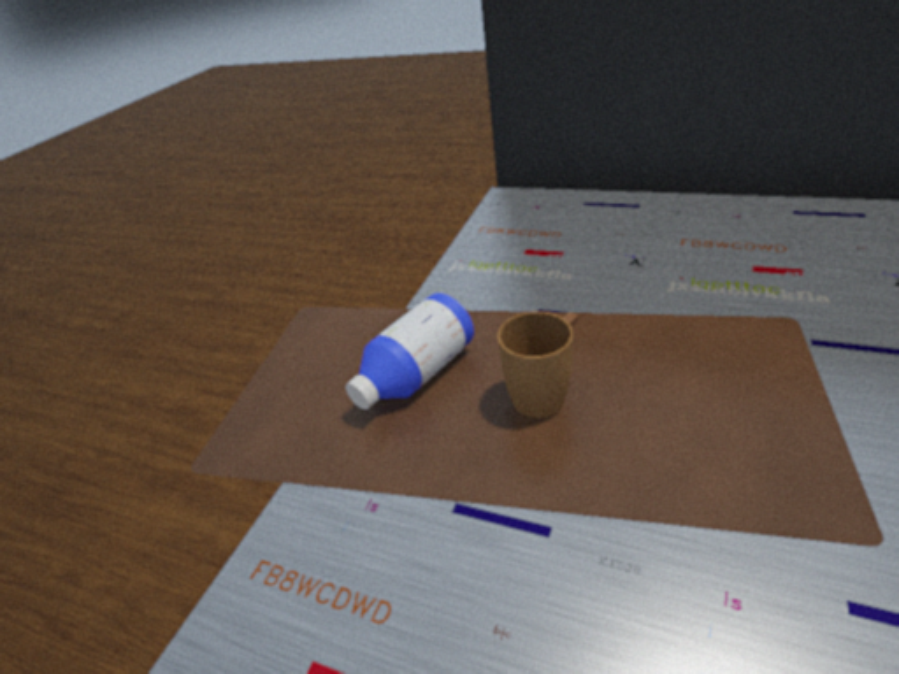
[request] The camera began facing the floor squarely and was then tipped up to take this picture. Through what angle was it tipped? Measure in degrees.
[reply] 52
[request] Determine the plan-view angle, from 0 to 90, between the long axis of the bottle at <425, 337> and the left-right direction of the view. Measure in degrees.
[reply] 50
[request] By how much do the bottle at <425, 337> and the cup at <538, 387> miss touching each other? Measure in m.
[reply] 0.06
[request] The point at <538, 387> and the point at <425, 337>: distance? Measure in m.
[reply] 0.12
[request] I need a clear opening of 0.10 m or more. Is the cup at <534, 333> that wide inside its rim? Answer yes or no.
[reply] no
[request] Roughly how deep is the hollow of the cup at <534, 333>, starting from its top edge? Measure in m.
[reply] 0.07
